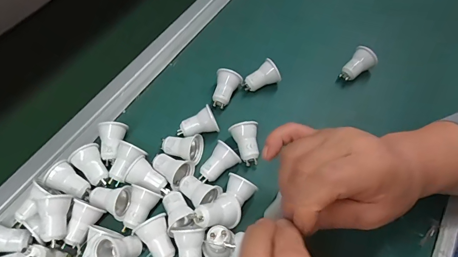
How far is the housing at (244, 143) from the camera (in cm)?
35.5
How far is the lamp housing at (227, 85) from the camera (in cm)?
39.8
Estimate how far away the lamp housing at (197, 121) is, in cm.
37.0
